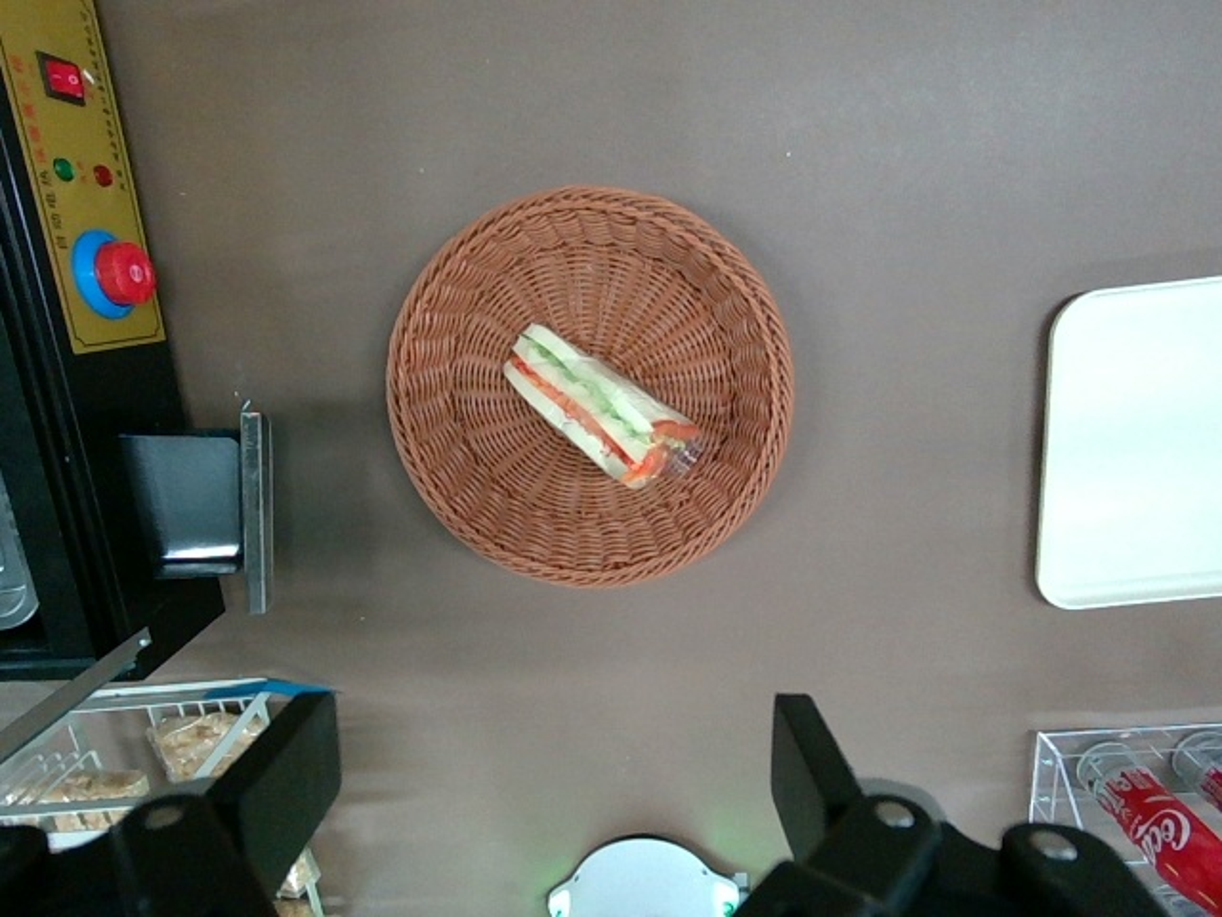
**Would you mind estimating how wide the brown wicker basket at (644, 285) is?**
roughly 28.9 cm

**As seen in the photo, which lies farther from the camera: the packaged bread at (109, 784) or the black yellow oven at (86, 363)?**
the packaged bread

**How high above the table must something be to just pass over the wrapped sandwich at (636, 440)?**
roughly 13.0 cm

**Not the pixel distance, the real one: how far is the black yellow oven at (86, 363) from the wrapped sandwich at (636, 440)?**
roughly 36.3 cm

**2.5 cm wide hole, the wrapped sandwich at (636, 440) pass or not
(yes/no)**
no

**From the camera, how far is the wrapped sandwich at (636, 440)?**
roughly 47.1 cm

